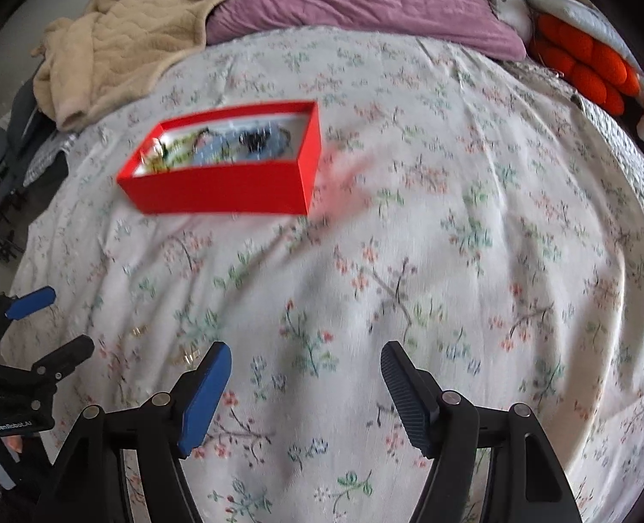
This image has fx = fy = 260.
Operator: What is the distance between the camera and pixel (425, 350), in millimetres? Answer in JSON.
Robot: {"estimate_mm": 146}
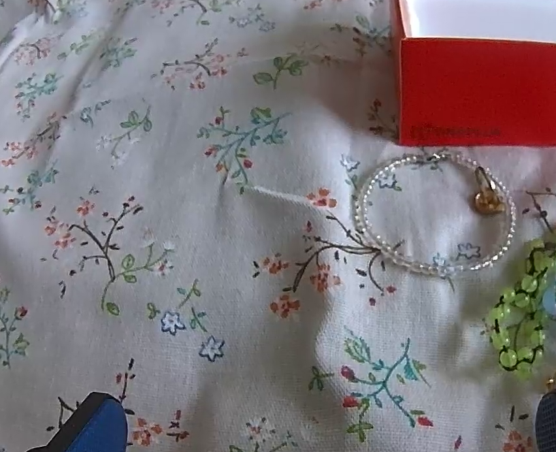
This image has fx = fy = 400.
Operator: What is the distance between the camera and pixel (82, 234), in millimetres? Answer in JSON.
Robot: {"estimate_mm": 214}
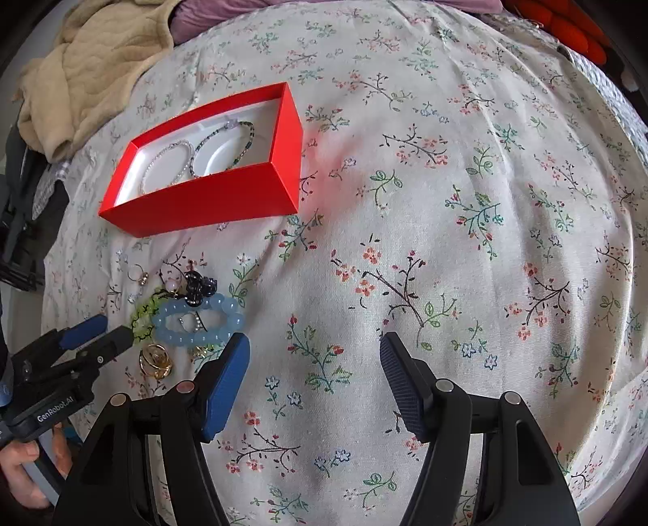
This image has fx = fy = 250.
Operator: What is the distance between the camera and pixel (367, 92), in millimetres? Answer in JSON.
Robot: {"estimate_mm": 191}
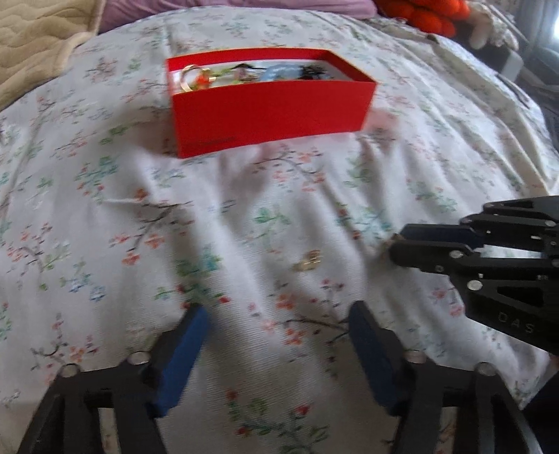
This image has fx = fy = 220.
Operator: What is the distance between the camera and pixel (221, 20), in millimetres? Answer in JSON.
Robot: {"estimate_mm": 326}
